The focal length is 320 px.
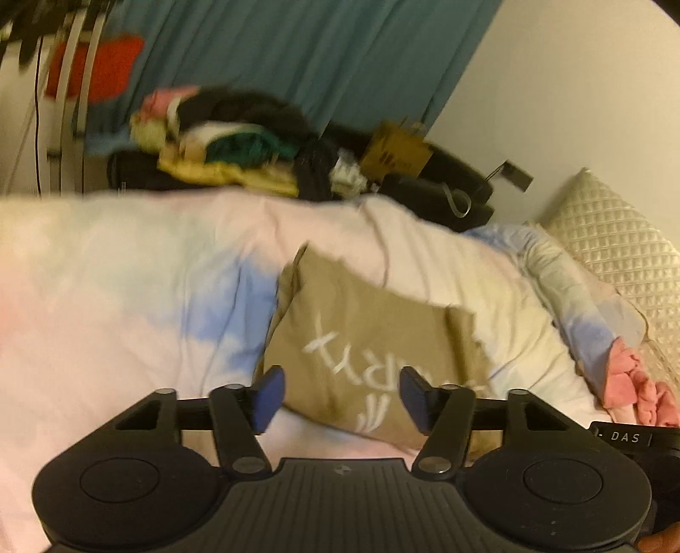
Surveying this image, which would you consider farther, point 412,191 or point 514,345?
point 412,191

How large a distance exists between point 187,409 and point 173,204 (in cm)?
38.1

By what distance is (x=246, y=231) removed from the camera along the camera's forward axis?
38.4cm

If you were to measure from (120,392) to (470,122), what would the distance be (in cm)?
191.1

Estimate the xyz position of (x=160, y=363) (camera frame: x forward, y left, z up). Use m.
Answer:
(0.221, 0.149, -0.053)

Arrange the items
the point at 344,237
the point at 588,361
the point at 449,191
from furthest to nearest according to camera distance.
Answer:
the point at 449,191 > the point at 588,361 > the point at 344,237

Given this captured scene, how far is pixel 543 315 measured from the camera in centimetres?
62.4

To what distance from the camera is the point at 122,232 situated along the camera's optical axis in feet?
0.96

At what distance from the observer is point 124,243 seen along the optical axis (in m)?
0.28

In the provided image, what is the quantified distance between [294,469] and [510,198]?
167.5 cm

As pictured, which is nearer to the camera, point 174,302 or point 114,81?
point 174,302

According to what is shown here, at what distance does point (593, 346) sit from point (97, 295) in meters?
0.88

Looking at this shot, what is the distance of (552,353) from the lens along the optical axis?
20.51 inches

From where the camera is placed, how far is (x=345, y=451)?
0.771 feet

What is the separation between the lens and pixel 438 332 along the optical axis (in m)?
0.36

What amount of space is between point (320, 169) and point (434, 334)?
33.69 inches

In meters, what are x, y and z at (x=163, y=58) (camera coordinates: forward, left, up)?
(0.829, 0.721, 0.944)

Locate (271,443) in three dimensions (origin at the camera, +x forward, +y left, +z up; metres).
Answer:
(0.215, 0.056, -0.109)

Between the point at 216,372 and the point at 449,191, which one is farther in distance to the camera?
the point at 449,191

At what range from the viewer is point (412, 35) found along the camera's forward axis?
1.20 m

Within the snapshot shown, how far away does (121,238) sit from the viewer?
28.5cm

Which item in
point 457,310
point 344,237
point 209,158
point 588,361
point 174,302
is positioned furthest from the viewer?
point 209,158

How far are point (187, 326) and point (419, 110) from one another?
1.84 metres
